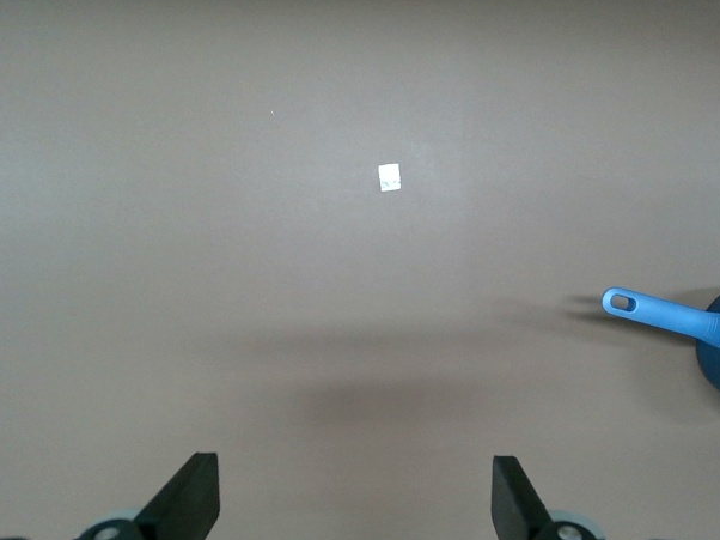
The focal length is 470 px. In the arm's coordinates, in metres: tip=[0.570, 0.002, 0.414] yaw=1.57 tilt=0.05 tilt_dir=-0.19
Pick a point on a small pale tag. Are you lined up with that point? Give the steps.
Small pale tag: at (388, 177)
Going straight down, the gripper lands at: (381, 292)
Error right in the picture ~ 0.010 m
Error up in the picture ~ 0.140 m
Picture right, in the arm's axes = (cos(yaw), sin(yaw)) = (cos(1.57), sin(1.57)) = (0.001, 1.000)
Picture up, in the arm's axes = (-sin(yaw), cos(yaw)) = (-1.000, 0.001)
Move = error right * picture right + error up * picture up = 0.010 * (0.001, 1.000) + 0.140 * (-1.000, 0.001) = (-0.140, 0.010) m
New position = tip + move = (0.570, 0.002) + (-0.140, 0.010) = (0.430, 0.012) m
Length of the move = sqrt((-0.140)**2 + 0.010**2) = 0.140 m
Lined up (within 0.02 m)? 0.140 >= 0.02, so no
